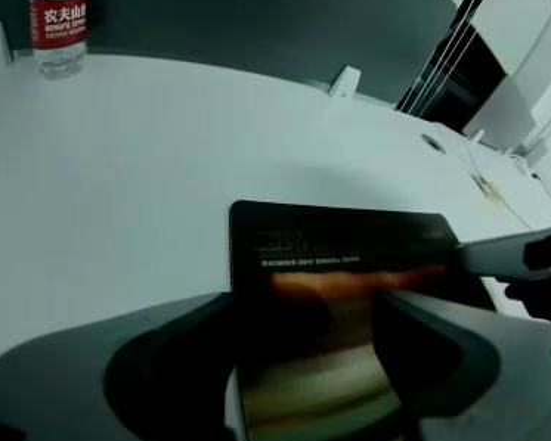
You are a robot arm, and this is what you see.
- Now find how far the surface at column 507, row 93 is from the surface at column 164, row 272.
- About 0.932m.
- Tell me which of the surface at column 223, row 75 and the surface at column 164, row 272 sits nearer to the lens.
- The surface at column 164, row 272.
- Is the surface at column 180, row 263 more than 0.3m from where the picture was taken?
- Nope.
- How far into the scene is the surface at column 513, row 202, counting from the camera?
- About 0.375m.
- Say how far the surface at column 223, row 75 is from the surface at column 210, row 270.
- About 0.258m.
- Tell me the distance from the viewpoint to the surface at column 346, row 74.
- About 0.300m.
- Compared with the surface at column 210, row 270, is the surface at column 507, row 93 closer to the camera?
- Nope.
